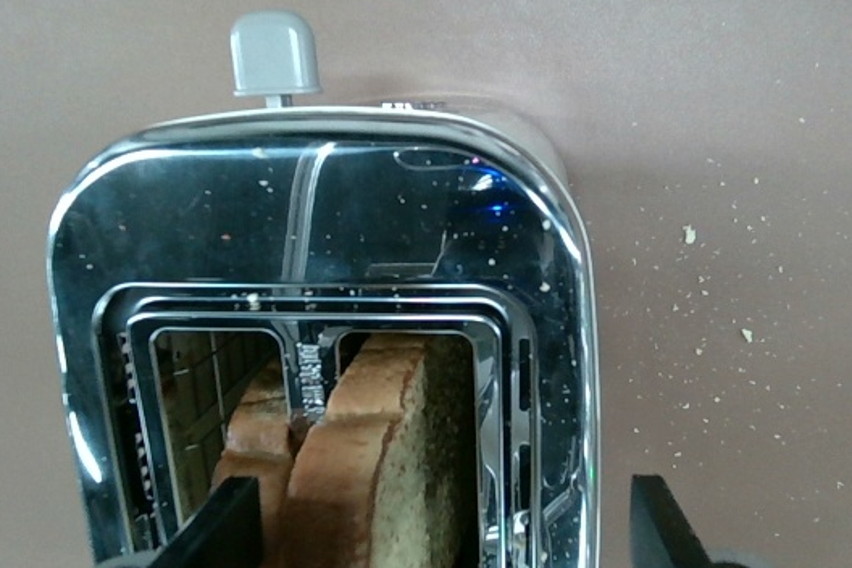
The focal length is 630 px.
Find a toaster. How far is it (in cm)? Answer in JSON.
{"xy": [226, 246], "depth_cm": 15.8}
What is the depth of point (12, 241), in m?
0.361
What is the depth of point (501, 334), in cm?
16.1
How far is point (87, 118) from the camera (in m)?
0.341
